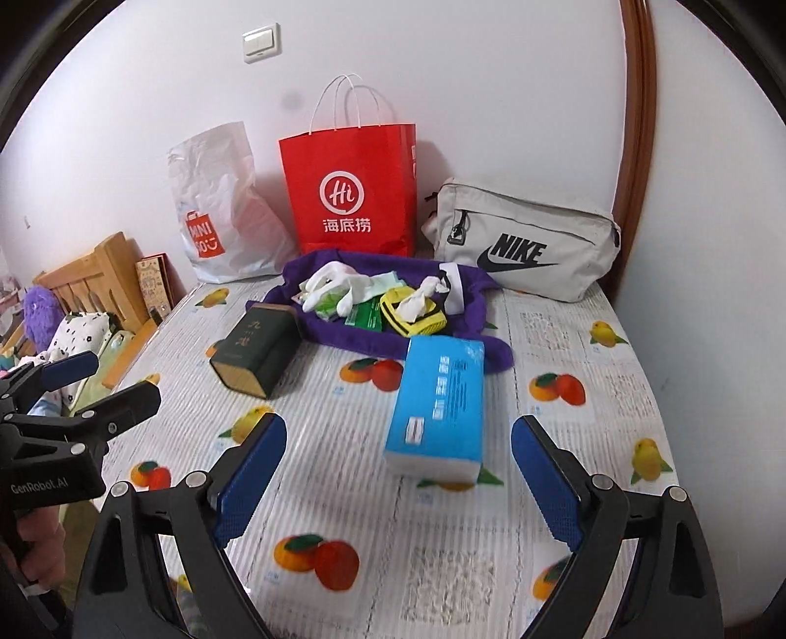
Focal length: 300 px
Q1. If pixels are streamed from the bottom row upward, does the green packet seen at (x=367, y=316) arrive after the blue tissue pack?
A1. yes

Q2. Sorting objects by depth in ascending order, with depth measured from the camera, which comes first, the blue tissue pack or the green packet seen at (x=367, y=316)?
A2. the blue tissue pack

